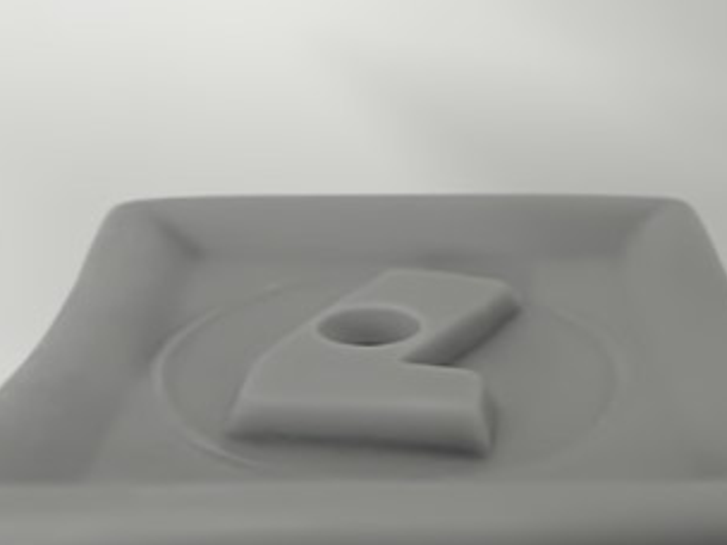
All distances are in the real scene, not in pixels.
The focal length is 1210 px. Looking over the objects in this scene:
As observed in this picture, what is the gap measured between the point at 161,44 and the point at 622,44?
7.5cm

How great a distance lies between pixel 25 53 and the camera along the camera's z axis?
7.77 inches

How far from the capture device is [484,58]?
7.64 inches

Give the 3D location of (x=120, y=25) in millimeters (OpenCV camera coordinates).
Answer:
(-39, -40, 195)

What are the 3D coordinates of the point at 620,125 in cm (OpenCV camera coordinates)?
(4.2, -2.4, 19.7)

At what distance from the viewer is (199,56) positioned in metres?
0.196

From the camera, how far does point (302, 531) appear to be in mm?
72

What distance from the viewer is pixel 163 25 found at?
7.67 inches

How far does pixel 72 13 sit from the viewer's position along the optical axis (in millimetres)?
195

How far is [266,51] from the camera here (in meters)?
0.195

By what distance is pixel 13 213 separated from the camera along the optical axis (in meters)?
0.207

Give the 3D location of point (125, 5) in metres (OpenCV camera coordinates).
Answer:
(-0.038, -0.043, 0.194)

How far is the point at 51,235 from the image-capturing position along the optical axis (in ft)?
0.683
